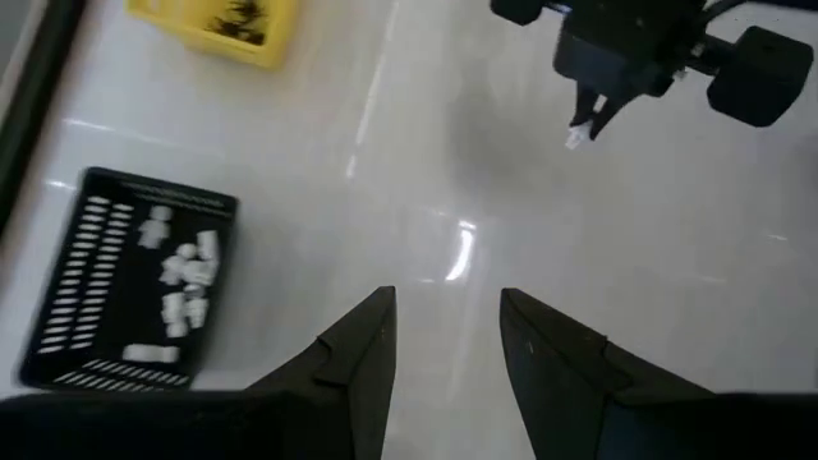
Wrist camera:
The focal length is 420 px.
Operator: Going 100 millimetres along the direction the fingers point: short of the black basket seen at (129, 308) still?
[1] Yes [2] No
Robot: [1] Yes
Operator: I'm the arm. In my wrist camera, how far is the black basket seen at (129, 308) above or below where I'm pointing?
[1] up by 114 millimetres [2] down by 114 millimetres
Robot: [2] down by 114 millimetres
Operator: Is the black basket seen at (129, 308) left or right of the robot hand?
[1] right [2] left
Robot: [2] left
